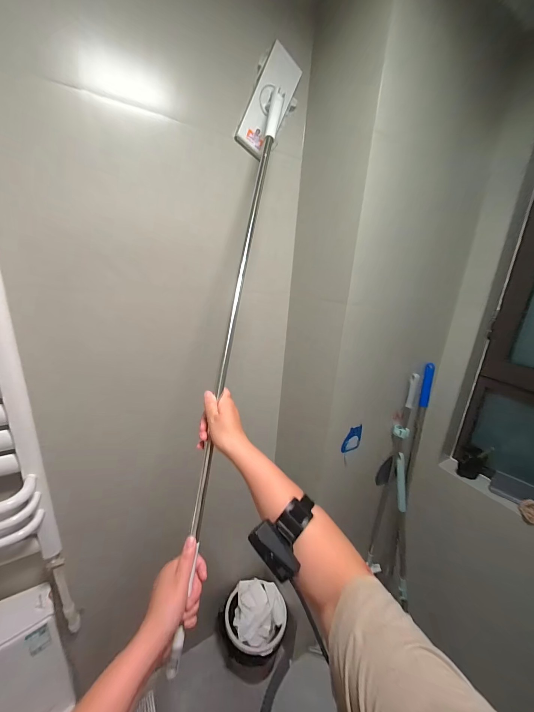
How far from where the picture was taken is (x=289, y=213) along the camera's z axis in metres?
0.908

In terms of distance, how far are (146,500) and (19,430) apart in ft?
2.197

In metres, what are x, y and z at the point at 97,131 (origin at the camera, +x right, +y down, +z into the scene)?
(-0.396, -0.524, 0.667)

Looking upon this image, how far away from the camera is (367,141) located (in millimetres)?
671

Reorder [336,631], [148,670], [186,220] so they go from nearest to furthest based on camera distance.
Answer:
[336,631]
[148,670]
[186,220]

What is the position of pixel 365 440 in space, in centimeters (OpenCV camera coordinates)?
(41.9, 36.1, 121.3)

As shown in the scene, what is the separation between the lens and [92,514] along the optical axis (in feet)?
3.537

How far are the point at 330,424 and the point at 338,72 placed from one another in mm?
947

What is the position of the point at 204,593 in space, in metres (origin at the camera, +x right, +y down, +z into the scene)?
(-0.290, 1.107, 1.332)

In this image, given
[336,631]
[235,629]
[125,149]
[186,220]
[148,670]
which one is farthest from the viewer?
[235,629]

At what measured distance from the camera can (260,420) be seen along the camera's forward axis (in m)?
1.122

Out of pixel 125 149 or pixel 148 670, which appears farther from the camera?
pixel 125 149

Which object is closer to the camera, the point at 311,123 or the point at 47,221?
the point at 47,221

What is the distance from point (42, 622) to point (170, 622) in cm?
65.5

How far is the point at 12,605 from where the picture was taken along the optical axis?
29.56 inches

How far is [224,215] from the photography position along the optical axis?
0.824 meters

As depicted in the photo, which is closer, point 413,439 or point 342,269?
point 342,269

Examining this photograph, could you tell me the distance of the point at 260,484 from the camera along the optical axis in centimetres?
42.3

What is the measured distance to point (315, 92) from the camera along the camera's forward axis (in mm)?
800

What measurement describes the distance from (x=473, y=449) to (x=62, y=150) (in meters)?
1.634

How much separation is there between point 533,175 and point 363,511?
1357mm

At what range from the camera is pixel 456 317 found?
1.069 metres

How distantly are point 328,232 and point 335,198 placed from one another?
0.087 meters
